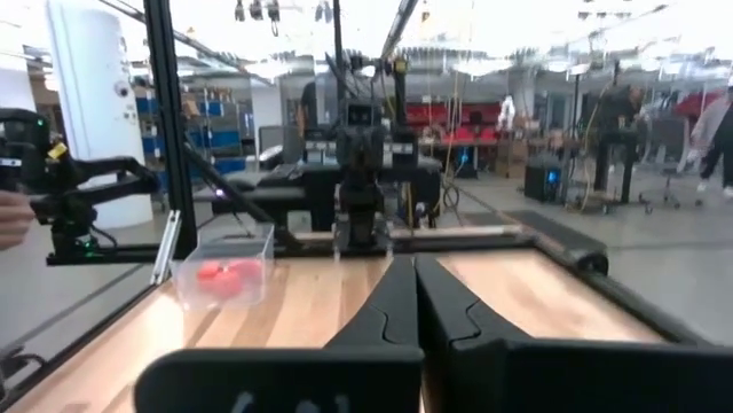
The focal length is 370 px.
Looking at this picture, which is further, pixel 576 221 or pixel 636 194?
pixel 636 194

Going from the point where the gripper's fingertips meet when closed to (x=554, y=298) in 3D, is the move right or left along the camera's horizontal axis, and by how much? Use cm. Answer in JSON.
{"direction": "right", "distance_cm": 27.3}

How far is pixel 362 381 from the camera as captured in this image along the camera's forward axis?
36mm

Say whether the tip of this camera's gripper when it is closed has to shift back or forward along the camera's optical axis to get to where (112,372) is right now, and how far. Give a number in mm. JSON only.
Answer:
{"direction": "forward", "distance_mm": 306}

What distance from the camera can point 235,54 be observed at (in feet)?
14.984

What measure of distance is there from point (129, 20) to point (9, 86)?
1584 mm

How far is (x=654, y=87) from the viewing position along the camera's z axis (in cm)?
451.9

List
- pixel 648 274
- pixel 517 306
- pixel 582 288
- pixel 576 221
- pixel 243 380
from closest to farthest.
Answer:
pixel 243 380
pixel 517 306
pixel 582 288
pixel 648 274
pixel 576 221

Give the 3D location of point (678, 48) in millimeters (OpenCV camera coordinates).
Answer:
(3664, -1912, 4384)

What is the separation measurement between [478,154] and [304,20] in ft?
9.400

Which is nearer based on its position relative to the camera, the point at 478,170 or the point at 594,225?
the point at 594,225

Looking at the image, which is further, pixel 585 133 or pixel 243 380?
pixel 585 133

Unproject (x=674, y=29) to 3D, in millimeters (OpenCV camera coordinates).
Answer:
(3592, -2134, 4365)

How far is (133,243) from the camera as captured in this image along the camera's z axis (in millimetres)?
811

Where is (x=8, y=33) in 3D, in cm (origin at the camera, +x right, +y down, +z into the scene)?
(-378.8, -183.1, 386.4)

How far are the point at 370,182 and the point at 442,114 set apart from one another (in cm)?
457.7

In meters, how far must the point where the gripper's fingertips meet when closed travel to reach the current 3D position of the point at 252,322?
0.466

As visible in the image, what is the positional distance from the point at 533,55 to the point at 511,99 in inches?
23.47

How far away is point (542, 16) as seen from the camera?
184.86 inches

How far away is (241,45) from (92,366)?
15.898ft

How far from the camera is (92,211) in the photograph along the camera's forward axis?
0.781 m

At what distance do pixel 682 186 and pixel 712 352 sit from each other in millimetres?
5897

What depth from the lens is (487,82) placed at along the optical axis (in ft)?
16.211

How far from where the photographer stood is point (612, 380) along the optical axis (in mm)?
36

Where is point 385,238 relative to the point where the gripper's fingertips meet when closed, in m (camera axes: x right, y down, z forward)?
(0.020, 0.043, 0.692)

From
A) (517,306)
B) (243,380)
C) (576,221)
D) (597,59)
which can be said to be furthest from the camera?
(597,59)

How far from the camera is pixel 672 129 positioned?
14.706 feet
